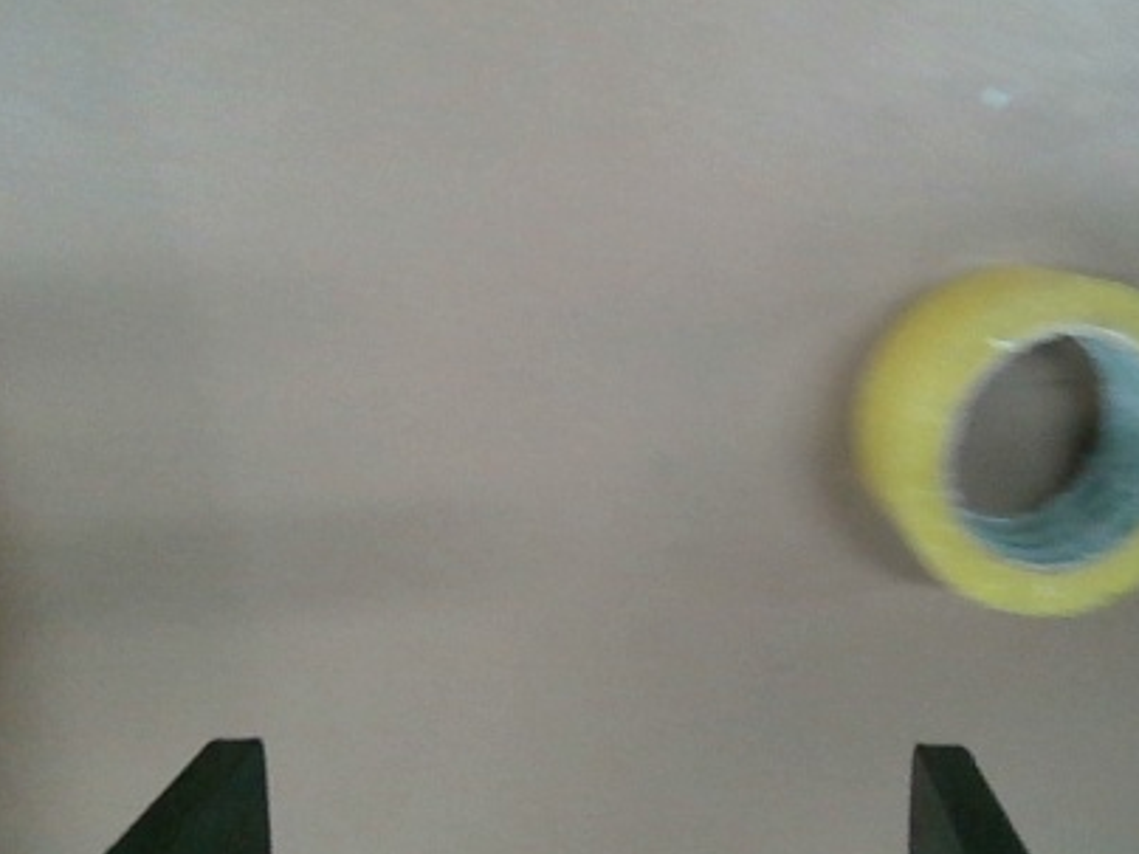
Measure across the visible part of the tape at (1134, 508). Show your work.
Actual size ≈ 11.4 cm
Opposite edges: (1043, 269), (1043, 613)
Size in the image = 613 - 269 = 344 px
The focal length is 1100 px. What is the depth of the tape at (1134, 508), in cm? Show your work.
Distance = focal length × actual size / size in the image = 1100 × 11.4 / 344 = 36.5 cm
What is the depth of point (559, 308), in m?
0.37
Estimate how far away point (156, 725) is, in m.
0.39
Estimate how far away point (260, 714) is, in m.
0.39
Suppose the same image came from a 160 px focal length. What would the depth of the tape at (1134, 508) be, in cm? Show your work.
Distance = focal length × actual size / size in the image = 160 × 11.4 / 344 = 5.3 cm
